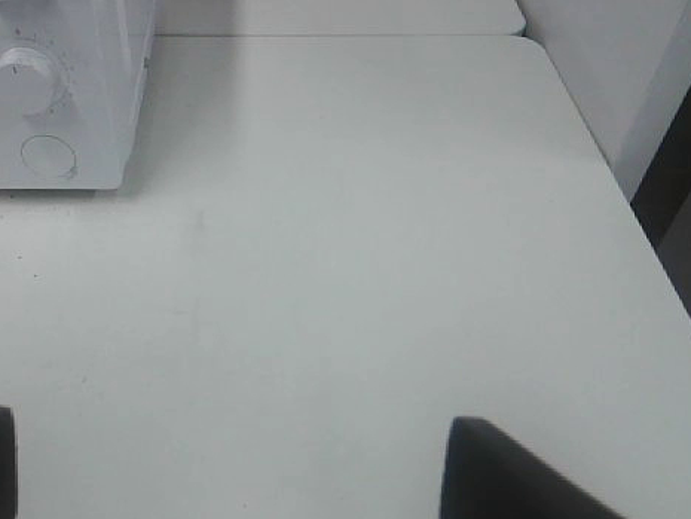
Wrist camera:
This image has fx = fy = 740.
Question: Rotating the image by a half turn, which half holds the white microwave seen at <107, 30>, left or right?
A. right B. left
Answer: A.

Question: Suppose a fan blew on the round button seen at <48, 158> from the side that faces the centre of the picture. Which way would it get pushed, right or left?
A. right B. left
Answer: B.

